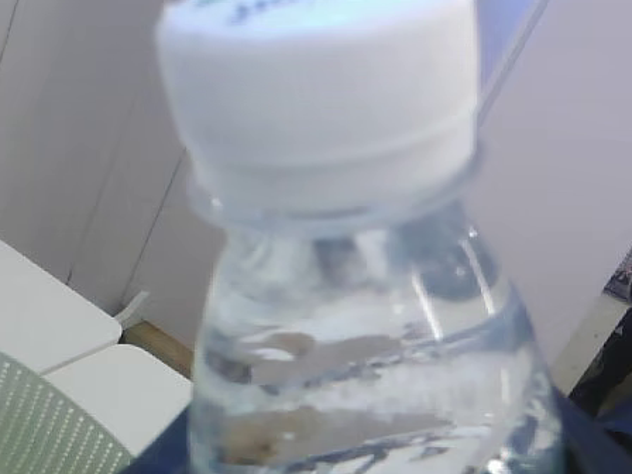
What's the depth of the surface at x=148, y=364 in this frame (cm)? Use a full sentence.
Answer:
The estimated depth of the surface at x=148, y=364 from the camera is 80.5 cm.
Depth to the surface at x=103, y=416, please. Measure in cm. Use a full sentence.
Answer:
The surface at x=103, y=416 has a depth from the camera of 70.0 cm.
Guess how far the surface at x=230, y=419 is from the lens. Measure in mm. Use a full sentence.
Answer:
From where the picture was taken, the surface at x=230, y=419 is about 86 mm away.
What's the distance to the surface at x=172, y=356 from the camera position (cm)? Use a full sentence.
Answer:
Looking through the camera, the surface at x=172, y=356 is about 204.2 cm away.
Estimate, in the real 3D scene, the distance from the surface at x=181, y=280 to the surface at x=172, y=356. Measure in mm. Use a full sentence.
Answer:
From the surface at x=181, y=280 to the surface at x=172, y=356 it is 235 mm.
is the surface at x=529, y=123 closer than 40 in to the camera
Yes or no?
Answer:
No.
